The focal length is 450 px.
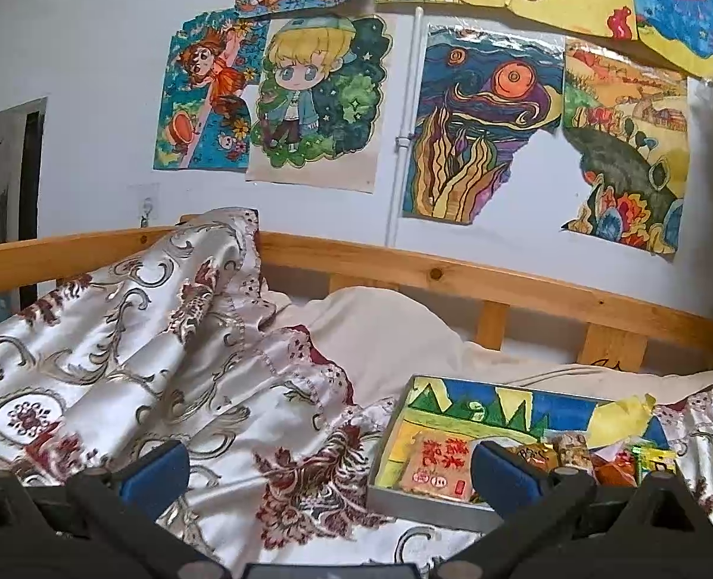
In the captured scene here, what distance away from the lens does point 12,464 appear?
0.751 feet

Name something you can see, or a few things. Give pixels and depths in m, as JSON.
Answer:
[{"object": "bed", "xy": [90, 389], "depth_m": 0.343}, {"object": "tray", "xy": [388, 488], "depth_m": 0.383}]

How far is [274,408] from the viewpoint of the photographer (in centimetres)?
46.5

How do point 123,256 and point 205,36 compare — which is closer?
point 123,256

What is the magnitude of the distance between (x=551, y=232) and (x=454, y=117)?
0.263m

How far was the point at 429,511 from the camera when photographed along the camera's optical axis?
372mm

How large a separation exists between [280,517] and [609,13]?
0.956 meters

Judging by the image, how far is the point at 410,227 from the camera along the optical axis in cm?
78.5

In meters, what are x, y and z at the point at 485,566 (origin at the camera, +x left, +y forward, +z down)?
(-0.021, 0.058, 0.043)

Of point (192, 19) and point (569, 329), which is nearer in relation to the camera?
point (569, 329)

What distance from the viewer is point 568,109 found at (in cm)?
68.0

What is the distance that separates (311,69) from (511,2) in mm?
410

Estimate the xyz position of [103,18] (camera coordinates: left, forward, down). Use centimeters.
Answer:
(66.4, 89.3, -76.8)

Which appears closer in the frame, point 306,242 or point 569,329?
point 569,329

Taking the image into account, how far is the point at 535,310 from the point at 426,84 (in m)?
0.439

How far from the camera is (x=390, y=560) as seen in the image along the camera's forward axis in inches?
12.68

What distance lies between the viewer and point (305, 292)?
78.5 centimetres

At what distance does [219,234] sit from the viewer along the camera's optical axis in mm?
615
